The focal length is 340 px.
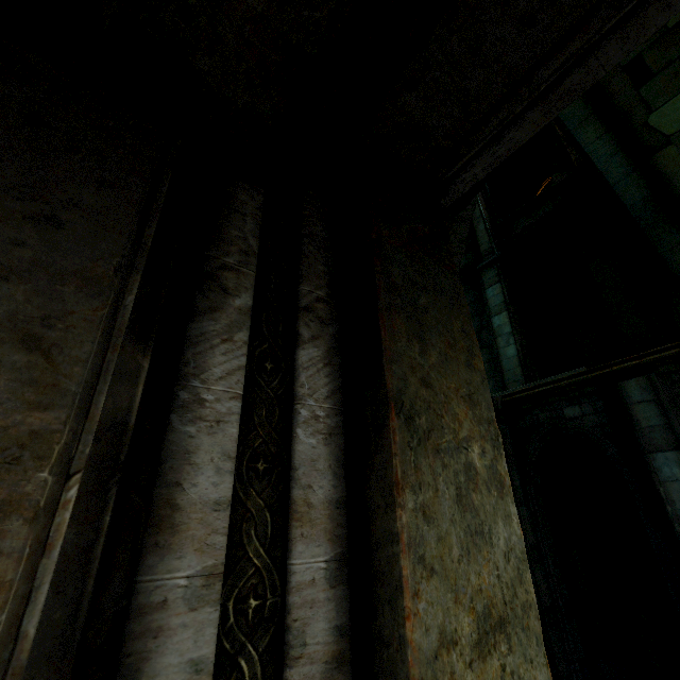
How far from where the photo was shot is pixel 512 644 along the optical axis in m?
1.02

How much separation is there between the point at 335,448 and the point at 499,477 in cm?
65

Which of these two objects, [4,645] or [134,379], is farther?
[134,379]

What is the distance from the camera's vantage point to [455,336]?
150cm

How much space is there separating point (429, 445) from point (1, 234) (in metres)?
1.28

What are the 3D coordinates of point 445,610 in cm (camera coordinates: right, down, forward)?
(29, 75, 94)

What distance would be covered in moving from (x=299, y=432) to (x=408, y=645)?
62 centimetres

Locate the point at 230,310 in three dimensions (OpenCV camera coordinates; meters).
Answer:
(-0.38, -0.10, 1.18)

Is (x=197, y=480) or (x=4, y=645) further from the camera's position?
(x=197, y=480)

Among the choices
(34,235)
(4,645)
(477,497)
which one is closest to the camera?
(4,645)

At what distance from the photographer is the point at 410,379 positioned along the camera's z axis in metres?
1.22

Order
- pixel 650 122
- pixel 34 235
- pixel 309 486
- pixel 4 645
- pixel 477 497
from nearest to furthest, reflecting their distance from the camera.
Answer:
pixel 4 645
pixel 34 235
pixel 309 486
pixel 477 497
pixel 650 122

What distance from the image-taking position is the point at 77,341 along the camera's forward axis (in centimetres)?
77

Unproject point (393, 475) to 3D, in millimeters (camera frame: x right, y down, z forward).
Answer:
(163, 410, 1030)

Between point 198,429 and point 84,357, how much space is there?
1.12ft

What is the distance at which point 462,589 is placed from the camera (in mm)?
997

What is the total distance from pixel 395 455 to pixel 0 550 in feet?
2.92

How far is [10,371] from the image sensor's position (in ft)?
2.25

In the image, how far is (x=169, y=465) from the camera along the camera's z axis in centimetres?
89

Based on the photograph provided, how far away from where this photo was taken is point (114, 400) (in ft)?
2.92

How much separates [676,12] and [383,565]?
2.38 m

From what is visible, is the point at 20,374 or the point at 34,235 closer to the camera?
the point at 20,374

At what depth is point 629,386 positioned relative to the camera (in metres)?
6.04
